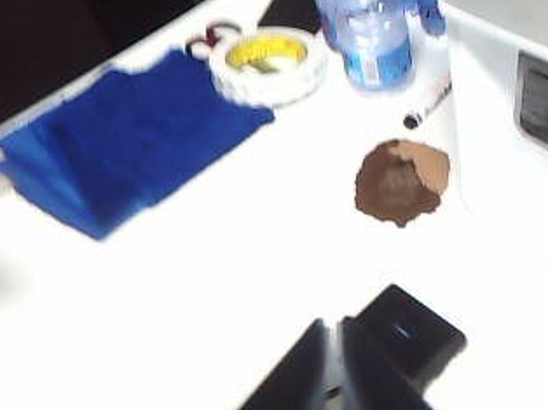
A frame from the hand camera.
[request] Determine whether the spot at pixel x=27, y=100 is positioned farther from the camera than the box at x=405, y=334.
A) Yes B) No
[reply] A)
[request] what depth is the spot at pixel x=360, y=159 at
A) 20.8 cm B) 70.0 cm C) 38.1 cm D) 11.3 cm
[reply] B)
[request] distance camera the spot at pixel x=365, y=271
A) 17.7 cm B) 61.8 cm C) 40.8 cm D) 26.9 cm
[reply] B)
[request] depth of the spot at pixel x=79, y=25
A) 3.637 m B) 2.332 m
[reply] B)
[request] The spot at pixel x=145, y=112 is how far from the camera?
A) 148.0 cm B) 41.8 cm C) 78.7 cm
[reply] C)
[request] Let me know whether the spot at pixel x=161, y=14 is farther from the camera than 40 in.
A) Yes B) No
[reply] A)
